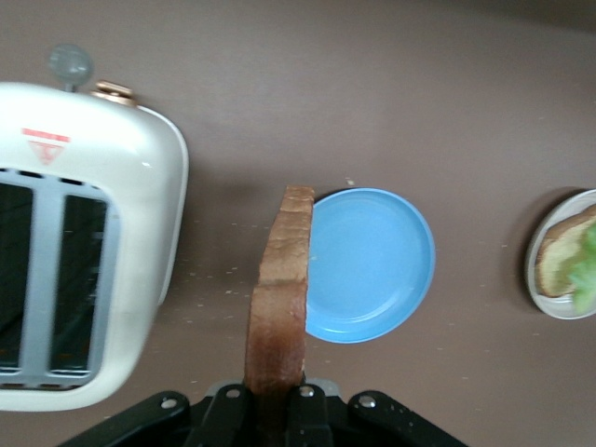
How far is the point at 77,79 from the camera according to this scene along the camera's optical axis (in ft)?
0.718

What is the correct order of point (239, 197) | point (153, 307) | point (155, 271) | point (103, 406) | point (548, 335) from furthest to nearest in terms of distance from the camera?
point (548, 335) → point (103, 406) → point (239, 197) → point (153, 307) → point (155, 271)

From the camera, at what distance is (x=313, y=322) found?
44.8 cm

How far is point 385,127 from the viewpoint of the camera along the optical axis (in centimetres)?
42.0

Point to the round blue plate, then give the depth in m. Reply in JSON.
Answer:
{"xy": [368, 264], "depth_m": 0.455}

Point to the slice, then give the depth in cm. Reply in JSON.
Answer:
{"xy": [279, 299], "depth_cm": 12.7}

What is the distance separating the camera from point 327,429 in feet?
0.301

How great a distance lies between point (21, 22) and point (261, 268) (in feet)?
1.158

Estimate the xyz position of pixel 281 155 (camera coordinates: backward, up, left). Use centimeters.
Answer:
(-40.2, 8.0, 2.2)

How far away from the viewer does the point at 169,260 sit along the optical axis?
1.208 feet

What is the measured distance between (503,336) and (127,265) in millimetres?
543

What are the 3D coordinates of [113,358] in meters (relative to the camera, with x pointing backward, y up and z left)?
(-0.251, -0.092, 0.132)

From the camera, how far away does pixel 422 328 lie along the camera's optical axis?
0.508m

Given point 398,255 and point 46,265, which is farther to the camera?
point 398,255

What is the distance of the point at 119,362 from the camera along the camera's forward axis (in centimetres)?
25.5

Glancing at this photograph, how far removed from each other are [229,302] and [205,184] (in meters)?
0.143

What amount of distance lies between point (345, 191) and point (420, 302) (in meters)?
0.208

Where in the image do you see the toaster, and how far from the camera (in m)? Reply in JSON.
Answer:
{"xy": [84, 242], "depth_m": 0.256}

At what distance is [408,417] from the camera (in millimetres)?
102

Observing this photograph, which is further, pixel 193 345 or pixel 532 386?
pixel 532 386
